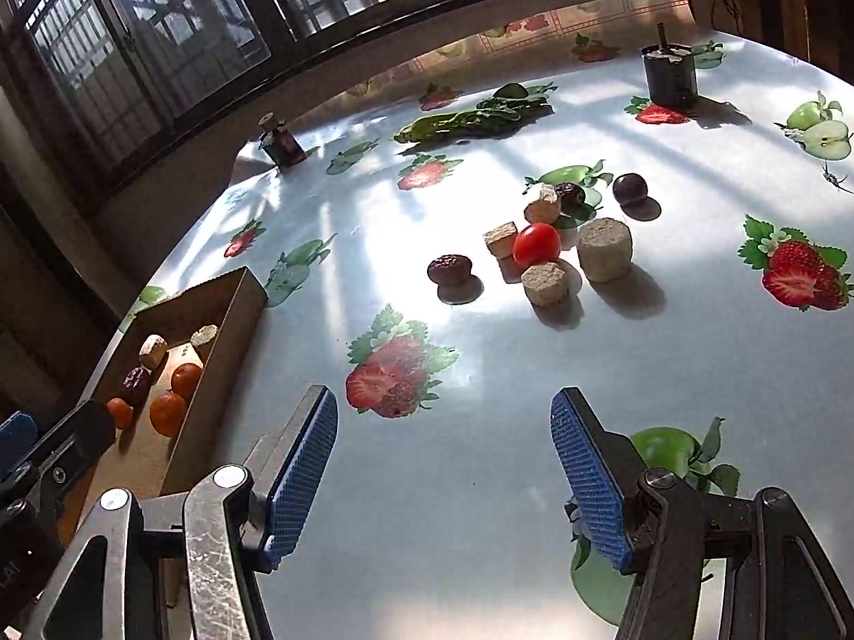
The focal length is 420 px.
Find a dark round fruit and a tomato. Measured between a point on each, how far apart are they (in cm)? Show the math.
Dark round fruit: at (449, 269), depth ≈ 28.2 cm
Tomato: at (537, 244), depth ≈ 25.8 cm
Offset across the image ≈ 5.6 cm
Depth offset = 28.2 - 25.8 = 2.4 cm
Distance = sqrt(offset across the image^2 + depth offset^2) = sqrt(5.6^2 + 2.4^2) = 6.1 cm
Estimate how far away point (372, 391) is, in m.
0.249
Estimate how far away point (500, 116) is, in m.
0.445
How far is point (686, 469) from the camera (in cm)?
14.7
